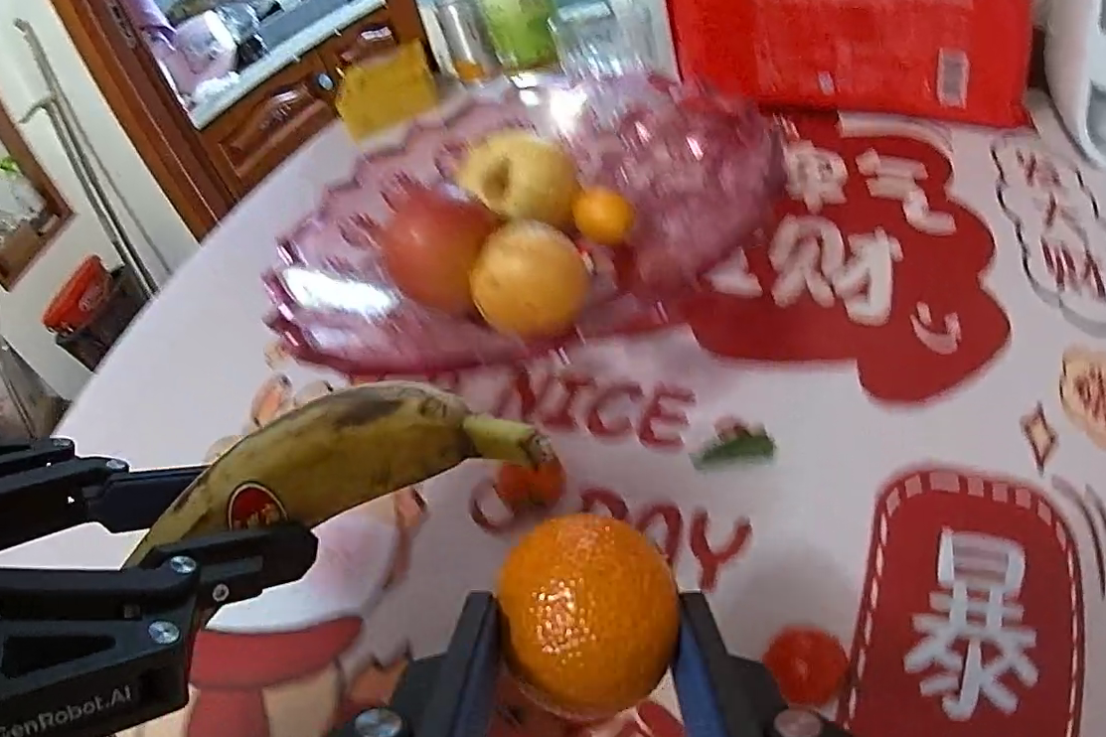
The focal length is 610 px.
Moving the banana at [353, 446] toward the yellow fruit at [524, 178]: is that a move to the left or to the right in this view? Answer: Right
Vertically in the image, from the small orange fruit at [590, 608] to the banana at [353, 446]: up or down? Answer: Up
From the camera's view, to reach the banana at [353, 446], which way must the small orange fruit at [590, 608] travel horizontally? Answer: Left
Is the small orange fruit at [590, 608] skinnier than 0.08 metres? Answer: Yes
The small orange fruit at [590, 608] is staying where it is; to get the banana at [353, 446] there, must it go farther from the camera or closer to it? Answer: Closer
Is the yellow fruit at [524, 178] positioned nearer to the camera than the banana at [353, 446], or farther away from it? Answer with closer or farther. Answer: Farther
